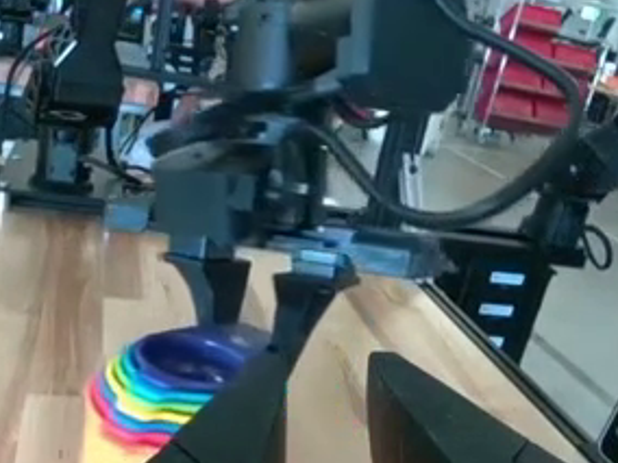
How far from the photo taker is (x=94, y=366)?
1.472 feet

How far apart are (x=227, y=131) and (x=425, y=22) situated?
0.11m

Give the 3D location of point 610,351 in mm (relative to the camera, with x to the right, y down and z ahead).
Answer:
(1279, 513, 3048)

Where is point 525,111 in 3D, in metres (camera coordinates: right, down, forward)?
(1.363, -0.754, 4.587)

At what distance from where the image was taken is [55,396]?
16.04 inches

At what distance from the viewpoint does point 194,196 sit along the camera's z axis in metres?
0.31

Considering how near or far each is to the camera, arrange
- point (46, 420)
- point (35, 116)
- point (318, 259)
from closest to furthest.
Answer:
1. point (318, 259)
2. point (46, 420)
3. point (35, 116)

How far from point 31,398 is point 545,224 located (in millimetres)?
698

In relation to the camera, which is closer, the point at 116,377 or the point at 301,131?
the point at 116,377

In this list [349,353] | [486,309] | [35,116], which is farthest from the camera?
[486,309]

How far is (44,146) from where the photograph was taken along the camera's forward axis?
0.71 m

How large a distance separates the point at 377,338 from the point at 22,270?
29.7 cm

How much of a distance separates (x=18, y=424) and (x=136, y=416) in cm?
12.4

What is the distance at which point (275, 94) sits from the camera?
0.35 meters

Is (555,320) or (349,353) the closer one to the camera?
(349,353)

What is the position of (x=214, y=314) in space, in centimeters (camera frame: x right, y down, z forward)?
(-5.2, 4.5, 38.2)

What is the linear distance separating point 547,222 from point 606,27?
402.0cm

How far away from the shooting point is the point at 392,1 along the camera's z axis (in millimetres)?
298

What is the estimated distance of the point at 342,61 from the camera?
0.31 m

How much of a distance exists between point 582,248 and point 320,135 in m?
0.67

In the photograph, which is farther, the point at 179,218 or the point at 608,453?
the point at 608,453

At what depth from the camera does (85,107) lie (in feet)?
2.21

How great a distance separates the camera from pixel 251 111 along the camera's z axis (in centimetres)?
35.7
